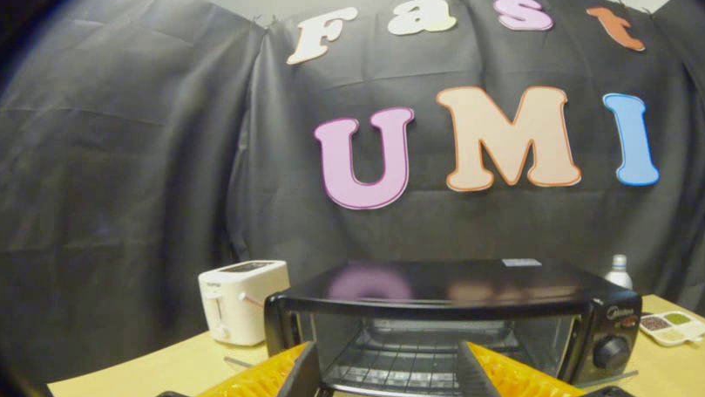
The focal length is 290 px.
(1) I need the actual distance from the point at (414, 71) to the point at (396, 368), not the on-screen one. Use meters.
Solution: 0.787 meters
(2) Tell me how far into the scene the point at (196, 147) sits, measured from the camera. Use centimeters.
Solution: 81.9 centimeters
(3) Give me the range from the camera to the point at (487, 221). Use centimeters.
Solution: 60.7 centimeters
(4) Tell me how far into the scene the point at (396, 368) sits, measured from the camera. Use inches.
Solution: 12.2 inches
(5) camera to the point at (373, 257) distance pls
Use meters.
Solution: 0.729 meters
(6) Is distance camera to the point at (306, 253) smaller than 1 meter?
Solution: Yep
